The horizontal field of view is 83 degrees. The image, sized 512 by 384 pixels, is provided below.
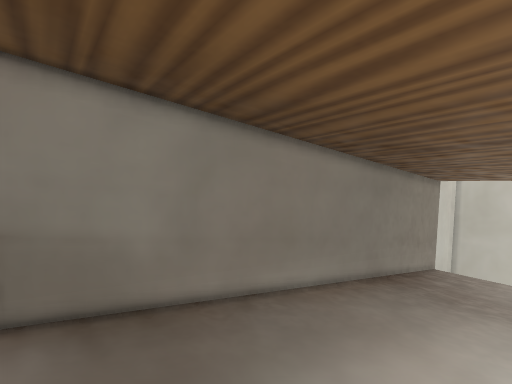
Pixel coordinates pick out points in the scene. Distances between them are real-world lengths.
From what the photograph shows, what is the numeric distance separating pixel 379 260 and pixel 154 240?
85.0cm

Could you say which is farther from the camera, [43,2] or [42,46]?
[42,46]

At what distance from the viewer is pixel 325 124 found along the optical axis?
64.9cm

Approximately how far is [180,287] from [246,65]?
18.01 inches

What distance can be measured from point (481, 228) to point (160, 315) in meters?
2.803

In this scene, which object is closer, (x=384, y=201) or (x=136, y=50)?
(x=136, y=50)

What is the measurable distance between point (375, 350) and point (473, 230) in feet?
8.487

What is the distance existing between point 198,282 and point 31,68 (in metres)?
0.491

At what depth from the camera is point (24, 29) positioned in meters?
0.366

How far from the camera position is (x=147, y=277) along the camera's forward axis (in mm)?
571

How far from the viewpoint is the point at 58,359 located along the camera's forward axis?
14.87 inches

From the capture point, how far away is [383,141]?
750 millimetres

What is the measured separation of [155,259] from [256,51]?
1.412 feet

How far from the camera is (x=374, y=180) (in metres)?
1.049

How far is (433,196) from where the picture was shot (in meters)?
1.351

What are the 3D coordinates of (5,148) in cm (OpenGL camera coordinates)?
(-38.2, 6.6, -43.9)

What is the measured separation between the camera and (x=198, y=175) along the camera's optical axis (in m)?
0.632

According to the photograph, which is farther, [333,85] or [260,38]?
[333,85]

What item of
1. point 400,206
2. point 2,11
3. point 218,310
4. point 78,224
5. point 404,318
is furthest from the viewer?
point 400,206

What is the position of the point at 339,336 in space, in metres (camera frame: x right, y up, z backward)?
(0.153, -0.265, -0.528)

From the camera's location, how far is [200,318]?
550mm

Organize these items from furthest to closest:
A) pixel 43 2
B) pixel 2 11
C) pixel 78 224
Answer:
pixel 78 224 > pixel 2 11 > pixel 43 2

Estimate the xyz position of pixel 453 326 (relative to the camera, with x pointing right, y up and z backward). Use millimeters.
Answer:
(434, -295, -633)
